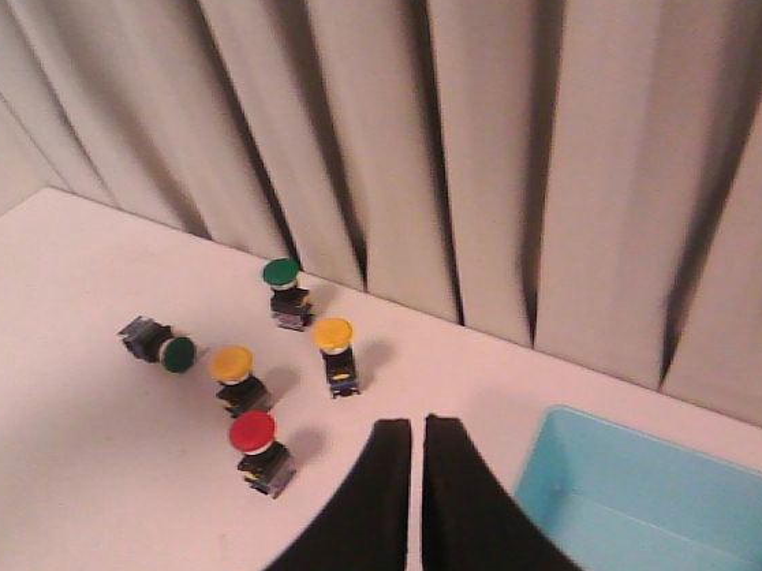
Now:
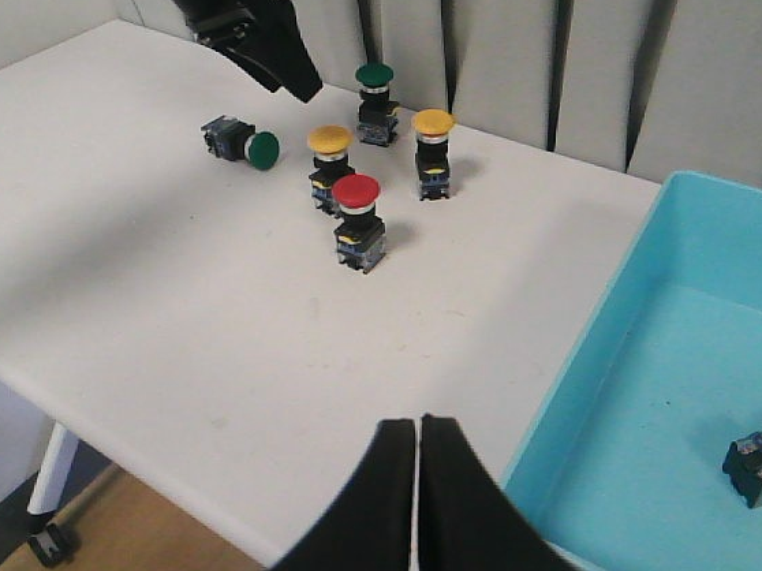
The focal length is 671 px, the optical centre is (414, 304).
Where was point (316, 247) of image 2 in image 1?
[228, 467]
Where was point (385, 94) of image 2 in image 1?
[294, 288]
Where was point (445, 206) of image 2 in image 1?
[357, 404]
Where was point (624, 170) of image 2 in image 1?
[531, 346]
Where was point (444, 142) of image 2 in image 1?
[347, 350]
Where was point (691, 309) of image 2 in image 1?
[587, 524]
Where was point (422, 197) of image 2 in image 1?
[333, 395]
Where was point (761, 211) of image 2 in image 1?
[635, 445]
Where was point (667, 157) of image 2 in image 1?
[566, 340]
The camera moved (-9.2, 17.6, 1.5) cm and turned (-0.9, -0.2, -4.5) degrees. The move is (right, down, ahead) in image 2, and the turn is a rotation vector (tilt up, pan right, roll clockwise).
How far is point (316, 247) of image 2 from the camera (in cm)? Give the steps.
Same point in image 1: (228, 467)
Lens distortion: small
Without the rotation = (228, 467) rotated by (0.9, 0.2, 4.5) degrees = (219, 441)
Shift in y = 441 − 247 = 194 px
Pixels from centre = 441 − 304 = 137 px
Depth = (focal length × move down − pixels from centre × move ahead) / shift = (671 × 17.6 − 137 × 1.5) / 194 = (11809.6 − 205.5) / 194 = 11604.1 / 194 = 59.8 cm
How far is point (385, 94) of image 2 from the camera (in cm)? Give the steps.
Same point in image 1: (294, 288)
Lens distortion: small
Without the rotation = (294, 288) rotated by (0.9, 0.2, 4.5) degrees = (298, 268)
Shift in y = 268 − 94 = 174 px
Pixels from centre = 268 − 304 = -36 px
Depth = (focal length × move down − pixels from centre × move ahead) / shift = (671 × 17.6 − (-36) × 1.5) / 174 = (11809.6 − (-54)) / 174 = 11863.6 / 174 = 68.2 cm
